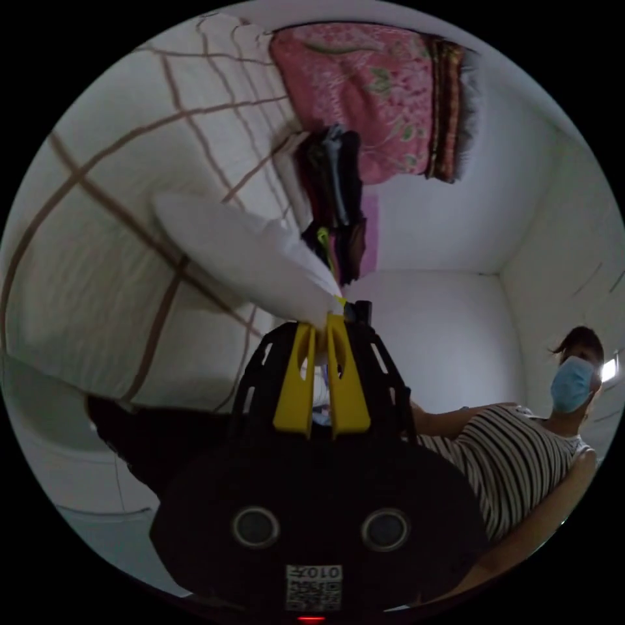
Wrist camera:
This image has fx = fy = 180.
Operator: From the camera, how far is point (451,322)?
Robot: Maybe 1.95 m.
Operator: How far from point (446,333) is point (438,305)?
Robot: approx 0.39 m
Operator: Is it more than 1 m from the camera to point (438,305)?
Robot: yes
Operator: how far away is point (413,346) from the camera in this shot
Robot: Maybe 1.97 m.
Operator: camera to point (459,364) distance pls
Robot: The depth is 1.71 m.
